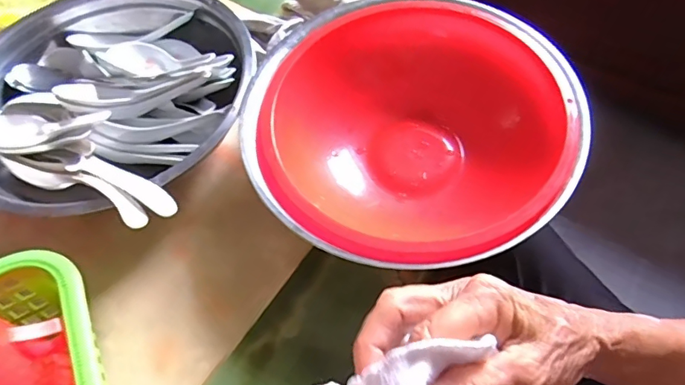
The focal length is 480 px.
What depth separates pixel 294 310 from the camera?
1.290 ft

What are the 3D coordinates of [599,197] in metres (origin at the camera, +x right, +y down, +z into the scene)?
(0.523, 0.011, 0.924)

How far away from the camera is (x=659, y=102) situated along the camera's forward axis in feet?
2.890

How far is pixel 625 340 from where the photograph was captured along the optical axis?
0.829 ft

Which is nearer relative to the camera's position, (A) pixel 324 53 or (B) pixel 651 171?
(A) pixel 324 53

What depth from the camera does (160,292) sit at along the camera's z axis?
0.417 meters

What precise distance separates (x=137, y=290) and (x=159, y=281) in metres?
0.018

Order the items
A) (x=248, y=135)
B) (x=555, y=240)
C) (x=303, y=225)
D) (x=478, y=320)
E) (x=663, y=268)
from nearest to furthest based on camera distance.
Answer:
(x=478, y=320) < (x=303, y=225) < (x=248, y=135) < (x=555, y=240) < (x=663, y=268)

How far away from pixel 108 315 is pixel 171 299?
0.155ft

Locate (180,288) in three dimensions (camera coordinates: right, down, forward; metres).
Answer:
(-0.132, 0.078, 0.417)

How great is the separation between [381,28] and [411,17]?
0.031 m

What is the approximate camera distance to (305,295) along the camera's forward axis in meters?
0.396

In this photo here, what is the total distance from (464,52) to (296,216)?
0.717 feet

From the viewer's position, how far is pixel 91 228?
450 mm

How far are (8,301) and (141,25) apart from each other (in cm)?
30.3

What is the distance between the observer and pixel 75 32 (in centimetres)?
52.8

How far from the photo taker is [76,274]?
35.0cm

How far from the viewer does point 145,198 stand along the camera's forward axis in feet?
1.235

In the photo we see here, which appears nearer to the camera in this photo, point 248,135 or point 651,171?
point 248,135

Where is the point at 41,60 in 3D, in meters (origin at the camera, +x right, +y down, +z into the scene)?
(-0.302, -0.135, 0.520)

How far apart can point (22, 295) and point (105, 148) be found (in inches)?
5.10

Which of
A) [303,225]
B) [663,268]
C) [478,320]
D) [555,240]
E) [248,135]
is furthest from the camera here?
[663,268]

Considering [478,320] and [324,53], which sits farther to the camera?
[324,53]
